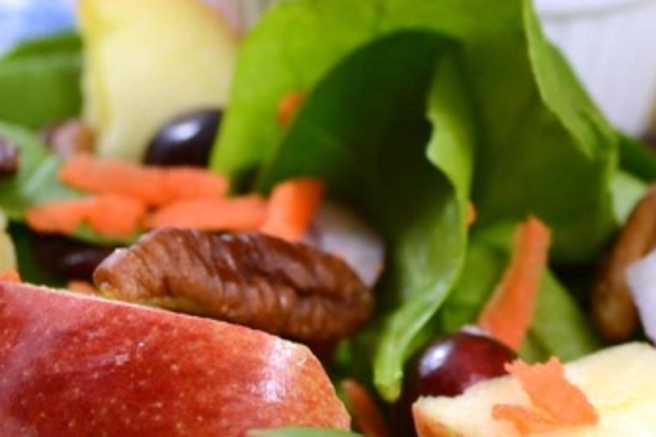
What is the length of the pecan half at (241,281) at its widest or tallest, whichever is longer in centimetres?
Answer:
2.7
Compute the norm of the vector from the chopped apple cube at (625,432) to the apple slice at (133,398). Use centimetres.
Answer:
4.6
